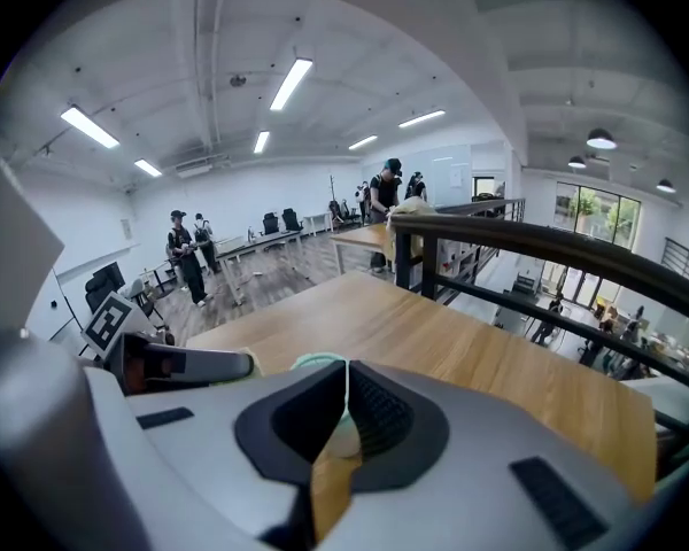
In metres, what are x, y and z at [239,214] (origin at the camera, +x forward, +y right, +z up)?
(4.575, -3.138, 1.837)

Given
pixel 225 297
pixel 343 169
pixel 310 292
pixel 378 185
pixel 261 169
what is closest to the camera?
pixel 310 292

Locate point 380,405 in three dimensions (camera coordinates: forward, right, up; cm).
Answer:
(7.1, 1.7, -6.3)

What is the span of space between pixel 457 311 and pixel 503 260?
8.445 feet

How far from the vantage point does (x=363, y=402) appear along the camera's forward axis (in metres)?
0.085

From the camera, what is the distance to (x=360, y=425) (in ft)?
0.282

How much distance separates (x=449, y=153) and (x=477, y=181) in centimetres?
98.3

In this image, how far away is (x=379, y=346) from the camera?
40.9cm

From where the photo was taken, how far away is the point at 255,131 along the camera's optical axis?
11.383 feet

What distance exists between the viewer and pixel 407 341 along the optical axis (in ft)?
1.330

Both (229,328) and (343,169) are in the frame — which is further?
(343,169)

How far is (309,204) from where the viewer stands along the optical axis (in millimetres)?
5590

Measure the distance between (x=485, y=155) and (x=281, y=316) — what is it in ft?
16.610

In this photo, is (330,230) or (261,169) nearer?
(261,169)

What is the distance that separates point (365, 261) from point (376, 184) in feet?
4.527

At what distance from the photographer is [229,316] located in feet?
6.799

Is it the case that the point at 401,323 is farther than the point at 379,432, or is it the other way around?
the point at 401,323

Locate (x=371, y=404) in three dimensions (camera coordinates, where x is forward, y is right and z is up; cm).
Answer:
(7.8, 1.4, -6.8)

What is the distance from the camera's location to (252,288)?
274.1 cm

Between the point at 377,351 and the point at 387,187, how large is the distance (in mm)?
2064

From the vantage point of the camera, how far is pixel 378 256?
2.429m

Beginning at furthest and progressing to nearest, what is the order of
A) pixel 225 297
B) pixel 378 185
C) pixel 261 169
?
pixel 261 169 > pixel 225 297 > pixel 378 185

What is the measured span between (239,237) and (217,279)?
2144 mm
